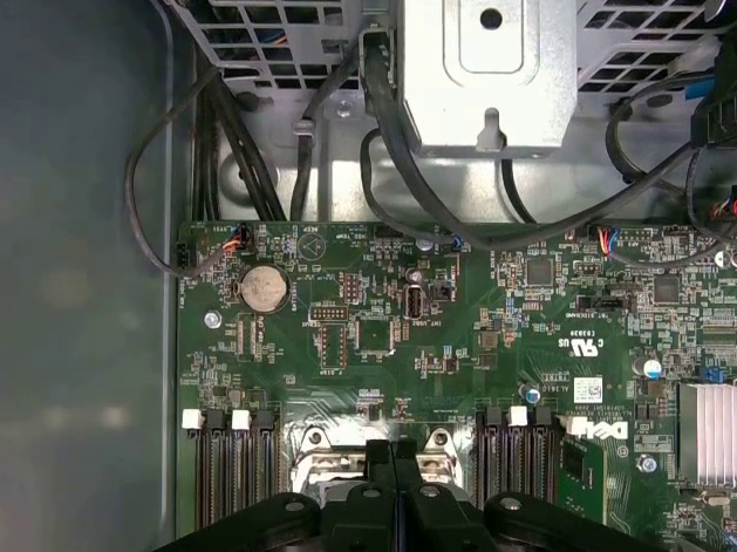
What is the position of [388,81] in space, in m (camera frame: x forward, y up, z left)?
(0.141, 0.059, -0.006)

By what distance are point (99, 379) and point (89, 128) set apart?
0.262 ft

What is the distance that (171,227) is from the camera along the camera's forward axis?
0.663 feet

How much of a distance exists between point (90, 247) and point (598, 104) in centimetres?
22.7

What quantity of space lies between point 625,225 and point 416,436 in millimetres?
133

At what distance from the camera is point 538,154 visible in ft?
0.442

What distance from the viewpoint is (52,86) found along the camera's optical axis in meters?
0.125

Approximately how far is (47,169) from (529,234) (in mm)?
174

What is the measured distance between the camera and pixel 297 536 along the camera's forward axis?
0.103 meters

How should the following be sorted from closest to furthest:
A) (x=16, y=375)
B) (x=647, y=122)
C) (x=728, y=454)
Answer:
(x=16, y=375) → (x=728, y=454) → (x=647, y=122)

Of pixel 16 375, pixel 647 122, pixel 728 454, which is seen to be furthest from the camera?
pixel 647 122

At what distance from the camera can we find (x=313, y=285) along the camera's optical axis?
20.8cm

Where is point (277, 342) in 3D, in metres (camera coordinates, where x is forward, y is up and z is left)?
(0.207, -0.030, 0.041)

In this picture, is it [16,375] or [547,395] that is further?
[547,395]

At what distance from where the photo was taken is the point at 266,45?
0.579ft

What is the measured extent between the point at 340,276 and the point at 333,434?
0.230ft

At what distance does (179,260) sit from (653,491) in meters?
0.234

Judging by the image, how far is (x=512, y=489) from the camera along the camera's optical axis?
0.666ft

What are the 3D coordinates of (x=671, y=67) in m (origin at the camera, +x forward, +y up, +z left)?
(0.191, 0.086, -0.125)

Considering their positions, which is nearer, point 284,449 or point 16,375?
point 16,375

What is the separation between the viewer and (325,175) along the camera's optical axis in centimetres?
22.4

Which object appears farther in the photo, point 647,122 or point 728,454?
point 647,122

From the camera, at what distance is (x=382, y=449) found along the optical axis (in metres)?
0.148
